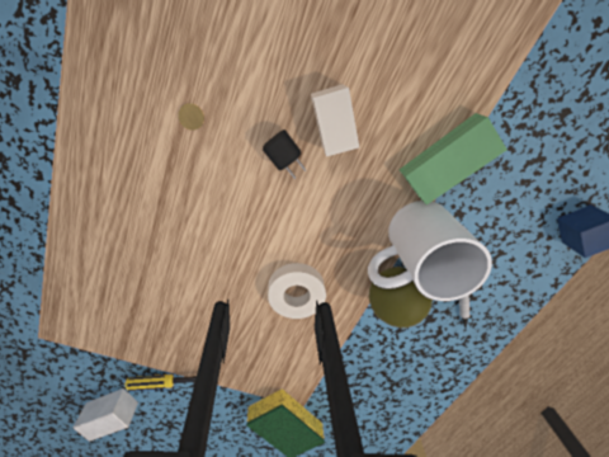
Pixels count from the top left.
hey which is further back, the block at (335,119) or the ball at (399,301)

the ball

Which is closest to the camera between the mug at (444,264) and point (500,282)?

the mug at (444,264)

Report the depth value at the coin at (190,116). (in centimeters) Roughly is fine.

approx. 33 cm

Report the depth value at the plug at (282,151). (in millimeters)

approx. 324 mm

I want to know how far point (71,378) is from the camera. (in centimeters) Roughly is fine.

approx. 48 cm

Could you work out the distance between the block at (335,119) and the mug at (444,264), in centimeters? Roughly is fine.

approx. 19 cm

